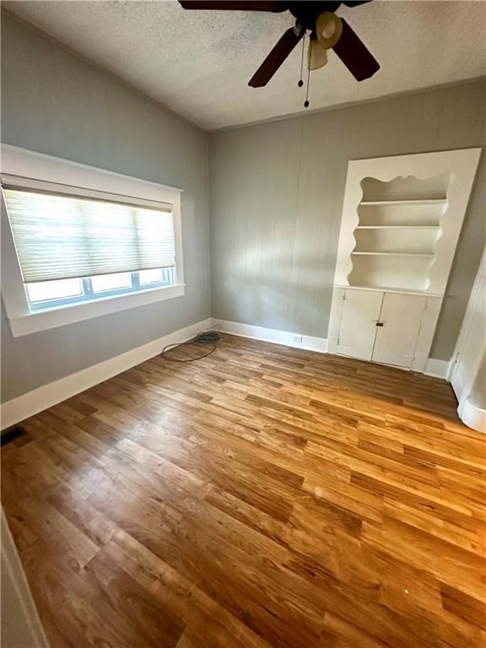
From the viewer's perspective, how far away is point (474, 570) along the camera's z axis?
3.87 ft

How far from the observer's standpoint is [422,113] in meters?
2.39

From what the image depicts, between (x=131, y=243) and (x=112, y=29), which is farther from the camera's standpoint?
(x=131, y=243)

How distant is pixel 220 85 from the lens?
237 centimetres

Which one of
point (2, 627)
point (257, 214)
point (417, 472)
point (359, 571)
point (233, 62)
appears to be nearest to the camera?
point (2, 627)

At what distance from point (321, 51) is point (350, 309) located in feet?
7.40

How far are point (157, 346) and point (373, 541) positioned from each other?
2679 millimetres

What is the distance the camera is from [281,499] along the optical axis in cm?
147

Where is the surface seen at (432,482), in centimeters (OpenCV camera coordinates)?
(116, 97, 160)

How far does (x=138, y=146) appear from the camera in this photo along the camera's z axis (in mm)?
2574

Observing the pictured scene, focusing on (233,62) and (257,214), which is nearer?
(233,62)

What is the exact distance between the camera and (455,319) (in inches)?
105

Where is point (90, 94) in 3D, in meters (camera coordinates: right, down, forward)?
(-1.24, -1.87, 2.13)

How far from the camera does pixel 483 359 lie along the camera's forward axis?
198 cm

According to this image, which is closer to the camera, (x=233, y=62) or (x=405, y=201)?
(x=233, y=62)

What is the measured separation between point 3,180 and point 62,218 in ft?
1.28

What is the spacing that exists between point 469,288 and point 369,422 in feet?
5.61

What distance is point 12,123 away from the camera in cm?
175

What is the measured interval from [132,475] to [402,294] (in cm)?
292

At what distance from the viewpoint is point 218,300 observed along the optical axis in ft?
13.1

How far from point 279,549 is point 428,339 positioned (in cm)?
253

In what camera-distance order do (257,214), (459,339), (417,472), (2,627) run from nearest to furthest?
(2,627)
(417,472)
(459,339)
(257,214)

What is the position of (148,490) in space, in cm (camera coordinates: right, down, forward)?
(-55, 96, 151)
